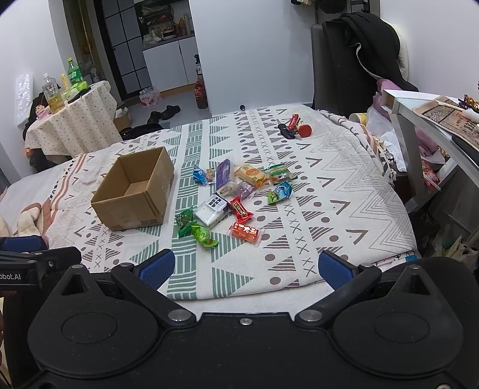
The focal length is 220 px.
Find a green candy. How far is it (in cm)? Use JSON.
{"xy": [200, 232], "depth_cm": 42.4}
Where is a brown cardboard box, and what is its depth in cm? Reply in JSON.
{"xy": [130, 197], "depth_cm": 42.0}
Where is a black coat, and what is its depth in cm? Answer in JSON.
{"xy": [378, 54], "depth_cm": 61.1}
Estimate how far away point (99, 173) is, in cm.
72.4
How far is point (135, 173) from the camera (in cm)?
61.0
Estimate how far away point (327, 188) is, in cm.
49.6
